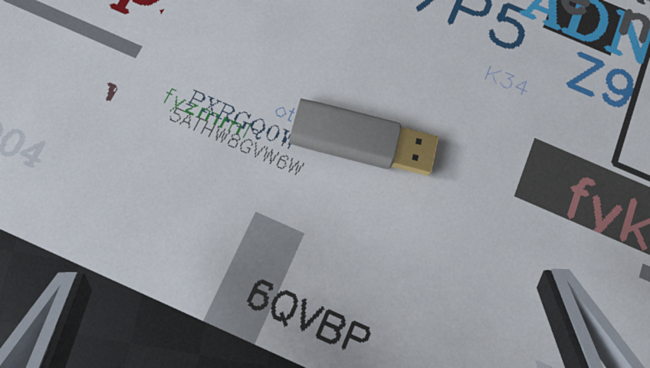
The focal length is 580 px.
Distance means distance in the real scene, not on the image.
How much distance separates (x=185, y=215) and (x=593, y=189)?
12.7 centimetres

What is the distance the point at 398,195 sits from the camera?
177mm

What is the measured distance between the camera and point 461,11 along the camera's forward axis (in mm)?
195

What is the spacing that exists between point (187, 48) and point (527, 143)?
0.371ft

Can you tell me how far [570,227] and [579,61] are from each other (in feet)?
0.187

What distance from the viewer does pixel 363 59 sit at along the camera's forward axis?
188 millimetres

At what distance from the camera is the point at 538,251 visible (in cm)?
17.6

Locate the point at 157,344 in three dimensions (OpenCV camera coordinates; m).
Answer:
(-0.047, 0.045, 0.161)

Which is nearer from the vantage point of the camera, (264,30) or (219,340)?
(219,340)

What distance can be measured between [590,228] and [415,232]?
55mm

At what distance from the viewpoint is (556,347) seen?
0.553 ft

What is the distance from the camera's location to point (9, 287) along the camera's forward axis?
0.534 ft

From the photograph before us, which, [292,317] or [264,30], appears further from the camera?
[264,30]

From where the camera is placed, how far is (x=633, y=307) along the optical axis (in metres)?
0.173

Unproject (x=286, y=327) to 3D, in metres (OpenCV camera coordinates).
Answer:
(-0.011, 0.041, 0.165)

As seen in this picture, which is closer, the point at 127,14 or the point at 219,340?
the point at 219,340

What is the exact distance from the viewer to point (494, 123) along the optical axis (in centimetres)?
18.5

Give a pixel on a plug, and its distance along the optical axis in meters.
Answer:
(362,138), 0.173 meters
